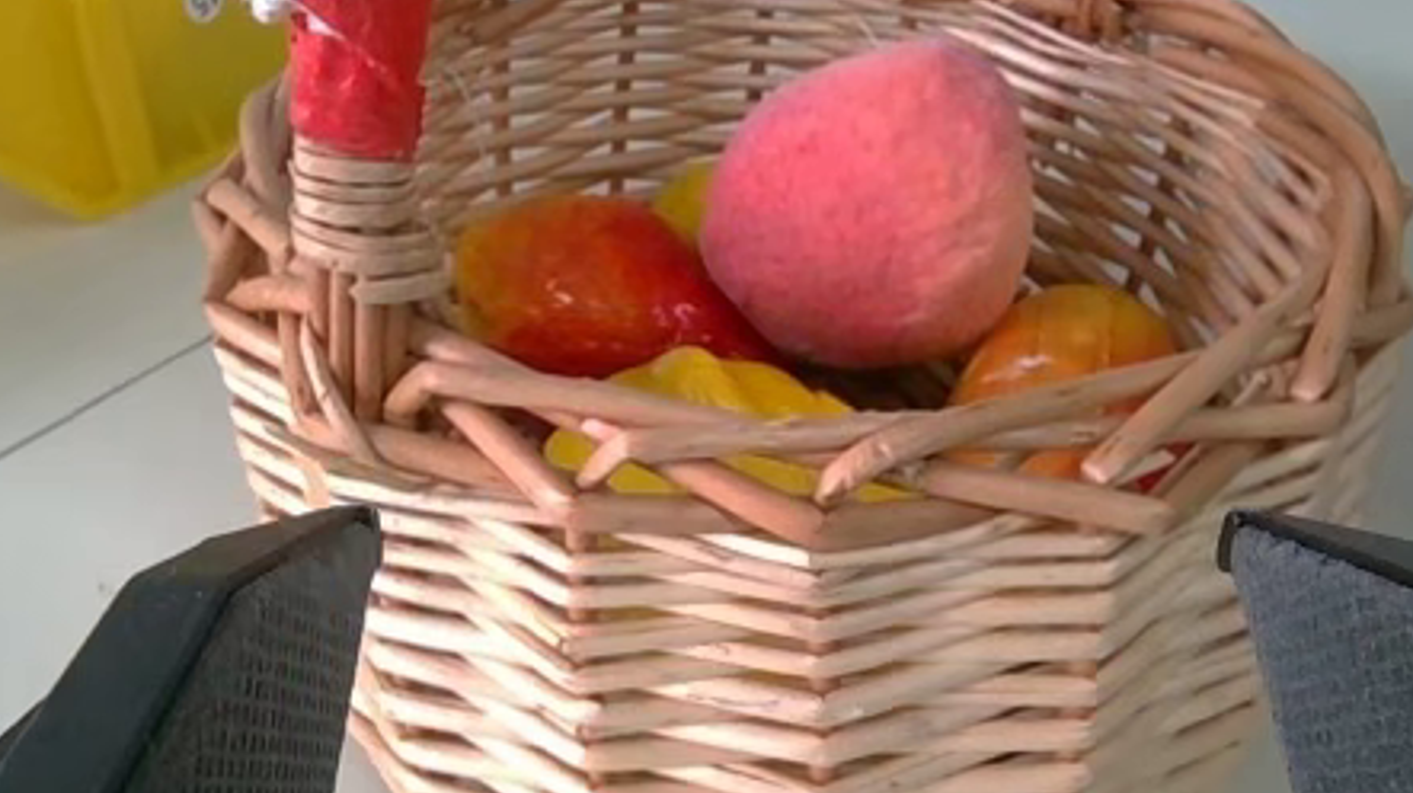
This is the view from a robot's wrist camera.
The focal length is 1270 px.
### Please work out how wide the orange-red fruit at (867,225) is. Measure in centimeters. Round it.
about 6 centimeters

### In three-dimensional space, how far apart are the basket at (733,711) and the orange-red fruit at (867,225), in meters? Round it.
about 0.10 meters

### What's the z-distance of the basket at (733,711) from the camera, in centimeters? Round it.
about 16 centimeters

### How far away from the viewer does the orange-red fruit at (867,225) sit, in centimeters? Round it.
about 23 centimeters

